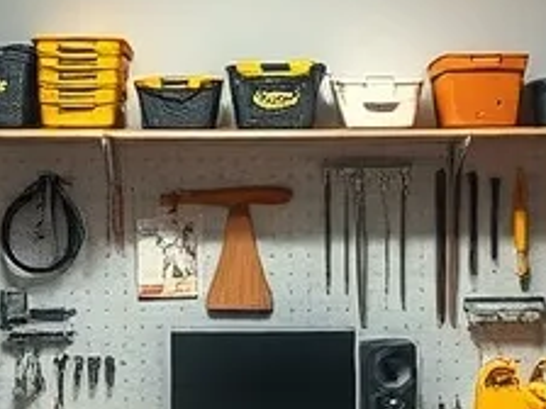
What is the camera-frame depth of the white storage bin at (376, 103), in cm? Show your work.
Edge pixels: (332, 101), (420, 104)
Actual size across the line of sight: about 27.1 cm
Size in the image = sqrt((420 - 332)^2 + (104 - 101)^2) = 88 px
Focal length: about 1480 px
Distance = focal length * actual size / size in the image = 1480 * 27.1 / 88 = 455.8 cm
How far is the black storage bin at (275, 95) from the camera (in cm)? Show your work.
Edge pixels: (229, 95), (321, 95)
Actual size across the line of sight: about 28.4 cm
Size in the image = 321 - 229 = 92 px
Distance = focal length * actual size / size in the image = 1480 * 28.4 / 92 = 456.9 cm
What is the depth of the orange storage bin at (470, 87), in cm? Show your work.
Edge pixels: (427, 83), (525, 83)
Actual size across the line of sight: about 30.3 cm
Size in the image = 525 - 427 = 98 px
Distance = focal length * actual size / size in the image = 1480 * 30.3 / 98 = 457.6 cm
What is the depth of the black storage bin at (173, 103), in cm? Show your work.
Edge pixels: (136, 100), (222, 99)
Actual size across the line of sight: about 26.6 cm
Size in the image = sqrt((222 - 136)^2 + (100 - 99)^2) = 86 px
Distance = focal length * actual size / size in the image = 1480 * 26.6 / 86 = 457.8 cm
